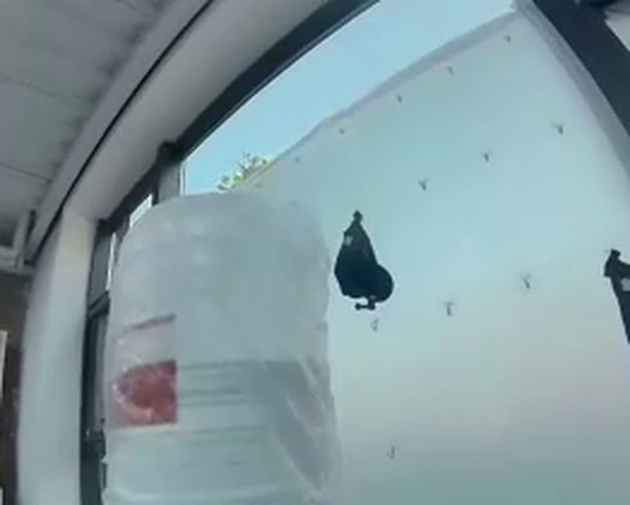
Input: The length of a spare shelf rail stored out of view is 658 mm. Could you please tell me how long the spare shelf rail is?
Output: The spare shelf rail is 658 mm long.
Input: Along the viewing direction, how far away is the spot seen at (217, 376)?
Output: 29.0 centimeters
Input: what depth is the spot at pixel (270, 111) at
Output: 153.4 centimeters
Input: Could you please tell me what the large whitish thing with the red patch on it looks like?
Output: It looks like a rounded, translucent plastic object or package with a red label.
Input: Which of the spot at pixel (402, 169) and the spot at pixel (155, 474) is the camera farther from?
Output: the spot at pixel (402, 169)
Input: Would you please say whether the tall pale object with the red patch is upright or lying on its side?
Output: It is standing upright.
Input: Depth to the spot at pixel (126, 501), please.
Output: 25.1 centimeters
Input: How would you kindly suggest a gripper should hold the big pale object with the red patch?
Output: Gently, with a wide grip around its sides.
